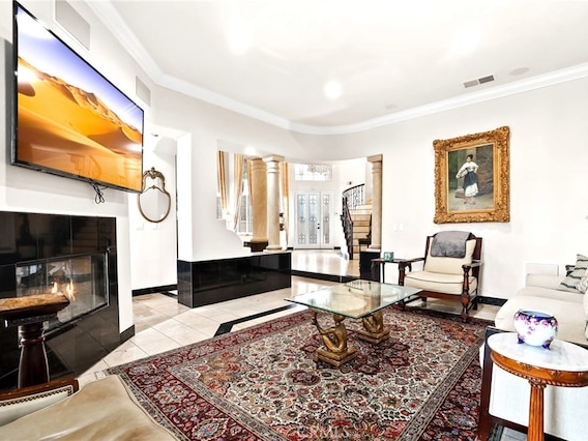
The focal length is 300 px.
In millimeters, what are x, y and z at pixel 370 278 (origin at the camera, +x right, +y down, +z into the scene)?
(1428, 1093, 5516)

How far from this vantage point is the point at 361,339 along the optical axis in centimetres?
295

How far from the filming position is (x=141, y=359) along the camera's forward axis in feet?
8.62

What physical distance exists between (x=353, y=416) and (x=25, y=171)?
2.55 m

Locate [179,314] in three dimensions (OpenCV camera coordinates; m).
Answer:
(-1.50, 1.24, 3.97)

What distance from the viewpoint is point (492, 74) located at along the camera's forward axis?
3787 millimetres

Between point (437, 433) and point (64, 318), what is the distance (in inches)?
106

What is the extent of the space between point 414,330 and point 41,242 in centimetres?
339

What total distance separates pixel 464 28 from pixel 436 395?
330 centimetres

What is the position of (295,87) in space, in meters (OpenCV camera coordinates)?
(0.03, -1.89, 4.22)

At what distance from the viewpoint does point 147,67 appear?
11.7 ft

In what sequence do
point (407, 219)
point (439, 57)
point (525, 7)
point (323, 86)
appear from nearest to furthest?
point (525, 7) → point (439, 57) → point (323, 86) → point (407, 219)

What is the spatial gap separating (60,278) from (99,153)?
102cm

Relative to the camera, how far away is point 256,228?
20.5 ft

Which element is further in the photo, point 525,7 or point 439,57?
point 439,57

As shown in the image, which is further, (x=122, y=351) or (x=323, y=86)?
(x=323, y=86)

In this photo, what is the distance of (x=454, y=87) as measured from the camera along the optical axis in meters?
4.17

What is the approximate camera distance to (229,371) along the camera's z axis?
7.86 feet

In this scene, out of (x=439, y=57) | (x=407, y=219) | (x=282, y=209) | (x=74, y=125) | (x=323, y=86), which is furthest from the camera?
(x=282, y=209)

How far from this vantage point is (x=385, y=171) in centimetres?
539

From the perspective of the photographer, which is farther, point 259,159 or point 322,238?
point 322,238

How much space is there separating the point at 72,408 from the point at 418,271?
4219 millimetres

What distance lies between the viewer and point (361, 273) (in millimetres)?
5741
